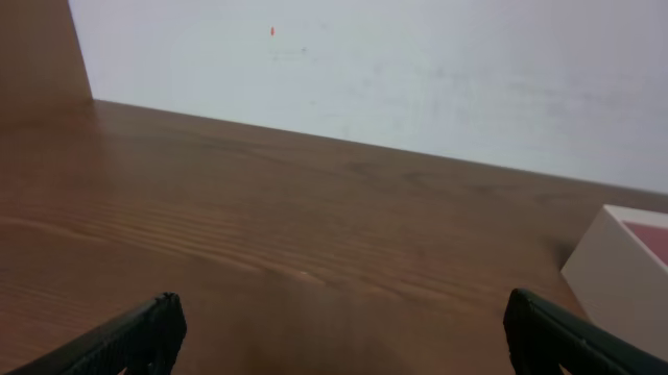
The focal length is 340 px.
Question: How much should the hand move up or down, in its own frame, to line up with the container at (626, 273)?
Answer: Down 11.3 cm.

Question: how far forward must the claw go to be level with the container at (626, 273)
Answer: 14.8 cm.

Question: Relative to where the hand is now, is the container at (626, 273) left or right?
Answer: Right.

